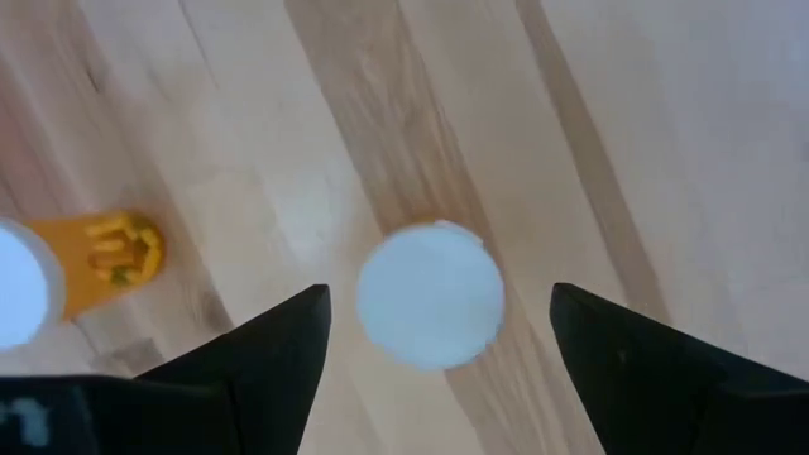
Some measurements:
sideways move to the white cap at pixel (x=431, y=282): left: 0.003 m
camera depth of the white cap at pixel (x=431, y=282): 0.122 m
